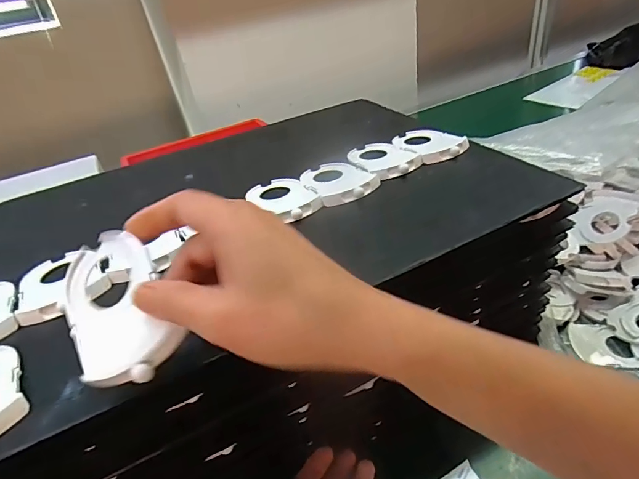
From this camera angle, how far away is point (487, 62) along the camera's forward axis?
207.0 centimetres

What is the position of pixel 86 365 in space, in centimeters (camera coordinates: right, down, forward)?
(-12.1, 6.6, 22.4)

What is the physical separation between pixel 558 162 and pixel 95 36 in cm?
151.5

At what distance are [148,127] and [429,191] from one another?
1589 mm

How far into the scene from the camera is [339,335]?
0.176 meters

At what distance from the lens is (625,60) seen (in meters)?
1.021

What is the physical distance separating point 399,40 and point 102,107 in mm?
1119

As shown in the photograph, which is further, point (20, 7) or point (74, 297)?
point (20, 7)

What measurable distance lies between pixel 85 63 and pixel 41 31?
0.516ft

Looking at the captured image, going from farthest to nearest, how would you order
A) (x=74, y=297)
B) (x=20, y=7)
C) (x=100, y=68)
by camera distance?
(x=100, y=68) > (x=20, y=7) > (x=74, y=297)

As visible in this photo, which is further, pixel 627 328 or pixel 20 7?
pixel 20 7

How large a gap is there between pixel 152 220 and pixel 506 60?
7.202ft

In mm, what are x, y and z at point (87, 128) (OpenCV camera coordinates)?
(-887, -424, 1646)

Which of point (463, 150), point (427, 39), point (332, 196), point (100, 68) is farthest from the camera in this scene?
point (427, 39)

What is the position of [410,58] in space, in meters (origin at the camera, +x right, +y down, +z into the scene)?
(0.299, -0.591, 1.340)

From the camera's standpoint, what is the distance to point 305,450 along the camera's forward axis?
338 mm

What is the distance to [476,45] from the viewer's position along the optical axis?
2.112 m

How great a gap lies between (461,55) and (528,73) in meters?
1.134

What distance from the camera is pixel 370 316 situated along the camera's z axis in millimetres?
176

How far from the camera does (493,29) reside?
78.67 inches

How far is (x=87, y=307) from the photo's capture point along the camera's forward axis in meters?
0.236

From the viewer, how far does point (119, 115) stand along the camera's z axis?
5.382ft

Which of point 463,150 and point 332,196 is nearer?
point 332,196
